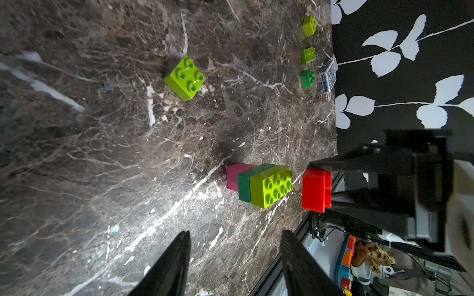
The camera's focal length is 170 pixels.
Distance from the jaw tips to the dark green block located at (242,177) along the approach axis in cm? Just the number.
10.0

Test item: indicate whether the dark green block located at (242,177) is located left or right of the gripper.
right

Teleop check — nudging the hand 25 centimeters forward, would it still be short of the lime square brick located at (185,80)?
No.

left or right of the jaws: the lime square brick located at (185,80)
left

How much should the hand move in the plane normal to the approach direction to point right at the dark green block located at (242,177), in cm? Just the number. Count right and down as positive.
[1.2, 3.7]

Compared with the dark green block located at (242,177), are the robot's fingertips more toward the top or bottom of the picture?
Bottom.

